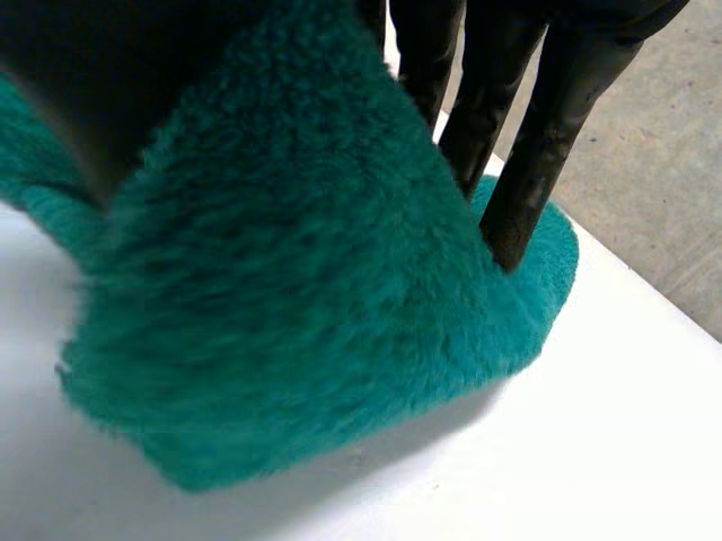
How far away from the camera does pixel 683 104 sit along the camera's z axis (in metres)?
0.553

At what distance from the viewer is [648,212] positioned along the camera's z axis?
57.3 cm

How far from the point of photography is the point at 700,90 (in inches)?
21.32

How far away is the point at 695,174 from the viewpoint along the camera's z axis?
53.9 centimetres

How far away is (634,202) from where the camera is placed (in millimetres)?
586

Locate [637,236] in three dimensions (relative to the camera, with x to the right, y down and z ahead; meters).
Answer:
(0.370, -0.040, 0.580)

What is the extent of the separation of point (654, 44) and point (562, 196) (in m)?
0.222

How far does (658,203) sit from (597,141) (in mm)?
122

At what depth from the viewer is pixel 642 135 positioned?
58.4cm

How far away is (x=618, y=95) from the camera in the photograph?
1.992ft

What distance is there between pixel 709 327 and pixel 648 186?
189 mm

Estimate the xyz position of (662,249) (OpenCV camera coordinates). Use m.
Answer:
(0.388, -0.022, 0.559)

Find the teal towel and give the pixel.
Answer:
[293,306]

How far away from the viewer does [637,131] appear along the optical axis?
23.17 inches
